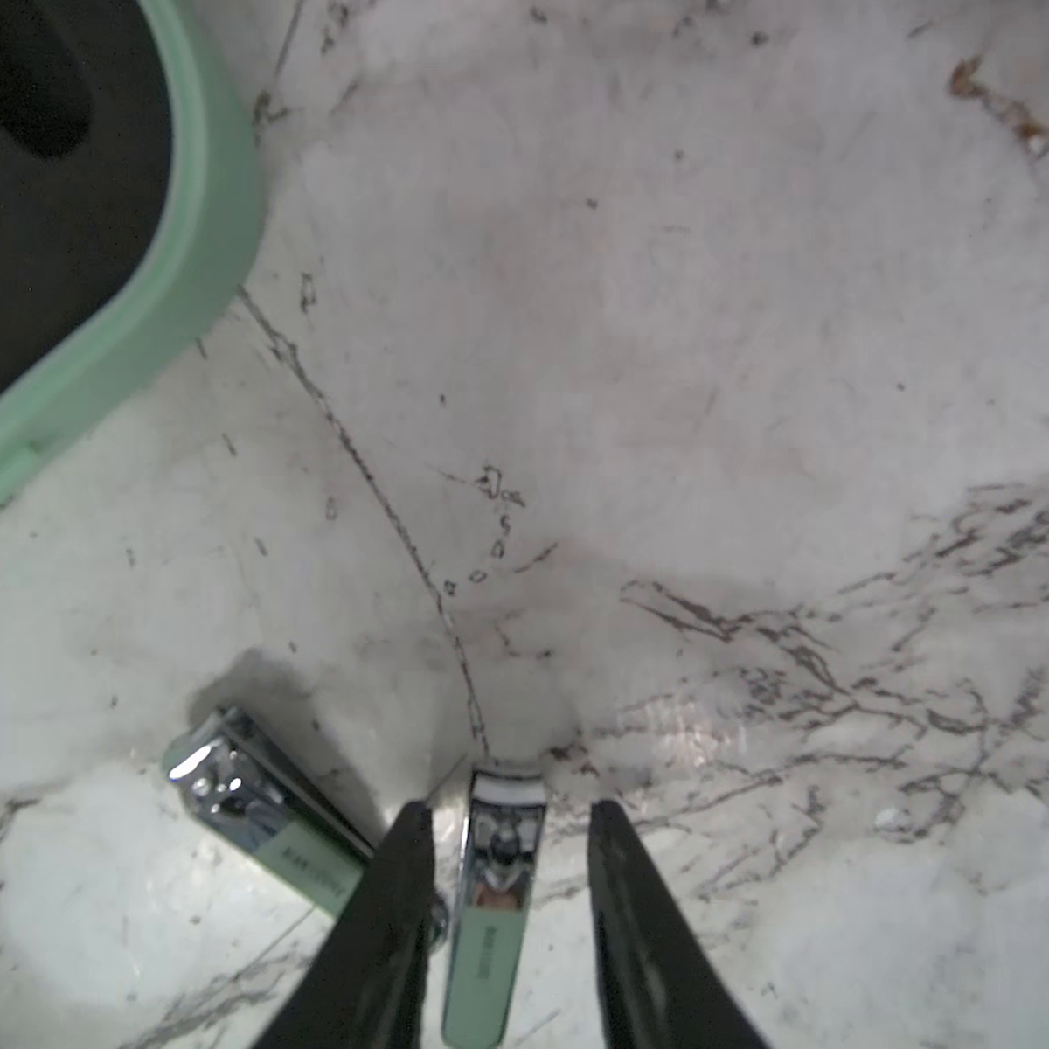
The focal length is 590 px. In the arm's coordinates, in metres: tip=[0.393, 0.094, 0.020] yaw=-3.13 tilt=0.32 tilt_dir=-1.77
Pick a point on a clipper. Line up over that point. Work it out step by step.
Clipper: at (494, 906)
Spot straight below the gripper: (520, 845)
Gap right in the picture: about -0.004 m
Gap up in the picture: about -0.010 m
Picture right, in the arm's axes = (cos(yaw), sin(yaw)) = (cos(-3.13), sin(-3.13)) = (-1.000, -0.012)
Picture up, in the arm's axes = (-sin(yaw), cos(yaw)) = (0.012, -1.000)
Move = gap right * picture right + gap up * picture up = -0.004 * (-1.000, -0.012) + (-0.010) * (0.012, -1.000) = (0.004, 0.010) m
Goal = tip + move = (0.393, 0.094) + (0.004, 0.010) = (0.397, 0.104) m
Length of the move = sqrt(0.004^2 + 0.010^2) = 0.011 m
Lined up before the move (within 0.02 m)? 0.011 < 0.02, so yes
